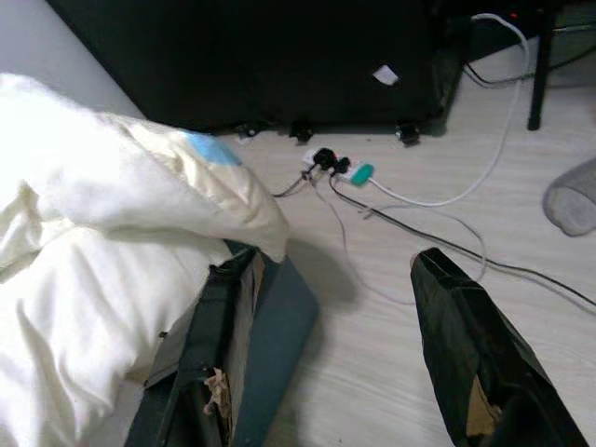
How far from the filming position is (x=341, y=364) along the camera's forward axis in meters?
0.61

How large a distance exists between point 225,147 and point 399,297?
420mm

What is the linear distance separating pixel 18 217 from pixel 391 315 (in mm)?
527

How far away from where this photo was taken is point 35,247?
0.31 meters

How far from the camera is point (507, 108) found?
0.81 m

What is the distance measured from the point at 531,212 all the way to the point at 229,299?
2.322ft

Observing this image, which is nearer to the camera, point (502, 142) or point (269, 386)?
point (269, 386)

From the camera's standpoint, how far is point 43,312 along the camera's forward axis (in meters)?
0.29

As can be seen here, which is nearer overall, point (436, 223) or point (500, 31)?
point (436, 223)

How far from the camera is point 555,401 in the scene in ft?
0.20

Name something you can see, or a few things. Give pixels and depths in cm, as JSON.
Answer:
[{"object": "small pale blue tag", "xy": [210, 149], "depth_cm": 34.5}]

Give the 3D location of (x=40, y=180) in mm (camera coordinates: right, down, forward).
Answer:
(-189, -28, 274)

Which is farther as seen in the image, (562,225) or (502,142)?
(502,142)

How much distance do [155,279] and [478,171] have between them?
650 mm

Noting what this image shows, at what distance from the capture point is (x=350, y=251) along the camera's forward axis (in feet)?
2.43

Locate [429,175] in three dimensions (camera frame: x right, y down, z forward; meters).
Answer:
(0.269, -0.088, 0.780)

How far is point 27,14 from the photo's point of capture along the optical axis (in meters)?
0.90

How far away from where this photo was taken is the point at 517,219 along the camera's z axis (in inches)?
25.65
